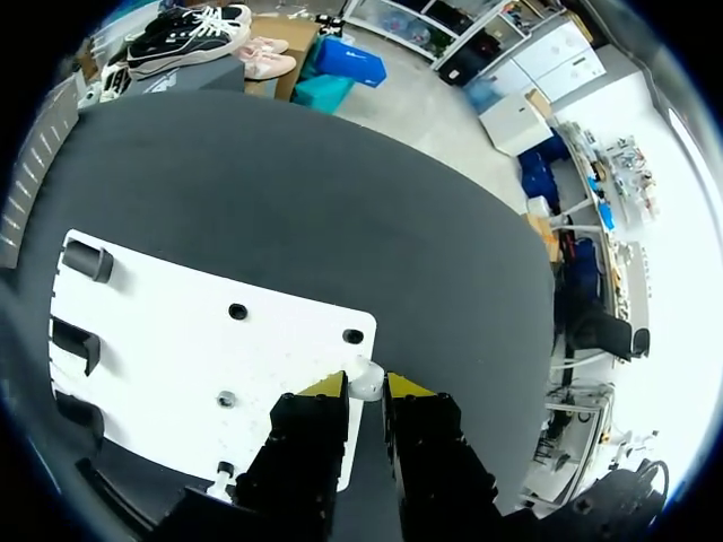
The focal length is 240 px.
At what distance from the camera does the spot at pixel (515, 436) appear?
257 mm.
Of the two, the spot at pixel (424, 225) and the spot at pixel (208, 313), which one is farther back?
The spot at pixel (424, 225).
Depth estimate for the spot at pixel (517, 313), please.
281 mm.
how far between the spot at pixel (369, 434) and the spot at pixel (193, 115)
336 mm.
